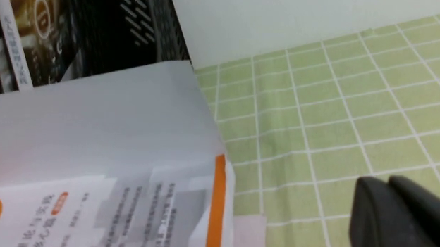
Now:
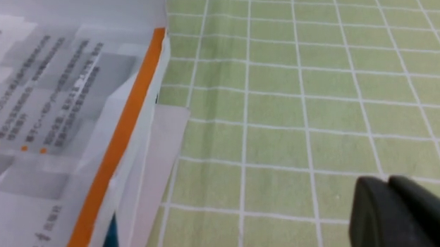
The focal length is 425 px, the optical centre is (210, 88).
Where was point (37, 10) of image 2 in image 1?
[114, 166]
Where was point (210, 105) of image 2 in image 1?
[284, 205]
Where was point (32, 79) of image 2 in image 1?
[122, 234]
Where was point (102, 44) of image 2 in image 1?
[174, 184]
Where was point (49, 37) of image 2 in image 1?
[128, 189]
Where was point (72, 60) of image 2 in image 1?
[151, 207]
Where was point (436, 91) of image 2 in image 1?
out of view
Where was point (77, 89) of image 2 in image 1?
[162, 235]
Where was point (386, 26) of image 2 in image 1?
[436, 79]
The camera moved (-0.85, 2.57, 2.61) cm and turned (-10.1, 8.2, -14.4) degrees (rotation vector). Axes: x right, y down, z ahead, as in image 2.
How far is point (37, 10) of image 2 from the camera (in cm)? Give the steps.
Match in image 1: (114, 166)
Lens distortion: small
Corrected for the turn = (114, 166) rotated by (10.1, -8.2, 14.4) degrees = (42, 58)
Shift in y = 58 - 10 = 48 px
Pixels from centre = 58 - 88 = -30 px
Depth = (focal length * move down - pixels from centre * move ahead) / shift = (425 * 2.57 - (-30) * 2.61) / 48 = (1092.25 - (-78.3)) / 48 = 1170.55 / 48 = 24.4 cm
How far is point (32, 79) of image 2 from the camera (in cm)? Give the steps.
Match in image 1: (122, 234)
Lens distortion: small
Corrected for the turn = (122, 234) rotated by (10.1, -8.2, 14.4) degrees = (36, 126)
Shift in y = 126 - 79 = 47 px
Pixels from centre = 126 - 88 = 38 px
Depth = (focal length * move down - pixels from centre * move ahead) / shift = (425 * 2.57 - 38 * 2.61) / 47 = (1092.25 - 99.18) / 47 = 993.07 / 47 = 21.1 cm
